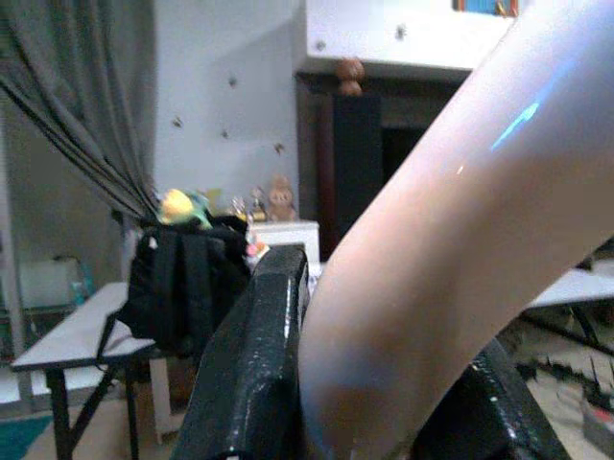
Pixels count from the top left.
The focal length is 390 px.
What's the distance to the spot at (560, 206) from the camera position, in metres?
0.060
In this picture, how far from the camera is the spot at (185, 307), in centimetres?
76.2
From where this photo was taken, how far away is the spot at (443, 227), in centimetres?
6.6
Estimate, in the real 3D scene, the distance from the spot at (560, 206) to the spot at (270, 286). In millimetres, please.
49
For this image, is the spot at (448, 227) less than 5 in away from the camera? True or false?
True.
